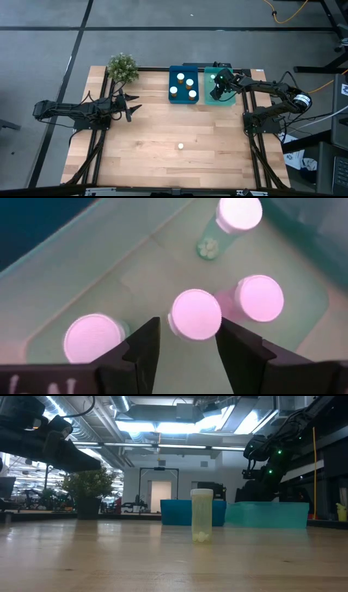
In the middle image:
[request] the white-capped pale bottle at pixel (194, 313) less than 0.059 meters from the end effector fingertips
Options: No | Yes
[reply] Yes
